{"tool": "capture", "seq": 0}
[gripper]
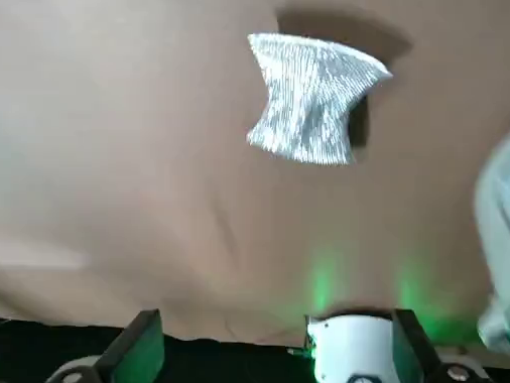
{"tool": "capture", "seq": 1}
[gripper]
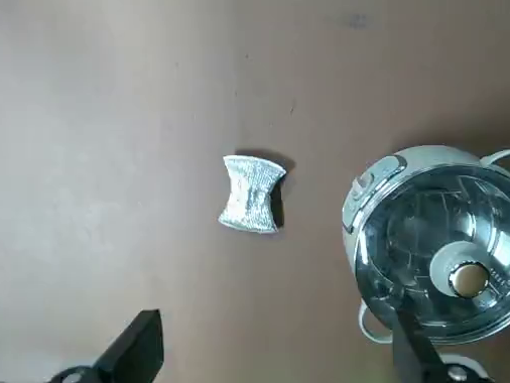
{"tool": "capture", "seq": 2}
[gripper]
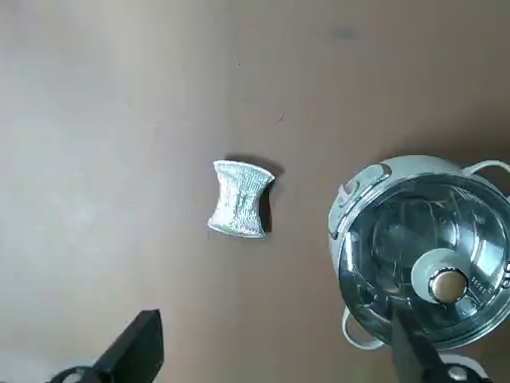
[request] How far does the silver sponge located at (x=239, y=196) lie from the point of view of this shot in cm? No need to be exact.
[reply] 59
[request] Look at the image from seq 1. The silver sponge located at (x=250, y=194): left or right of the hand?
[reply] left
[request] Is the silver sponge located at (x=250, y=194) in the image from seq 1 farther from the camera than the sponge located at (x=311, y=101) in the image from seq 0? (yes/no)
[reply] yes
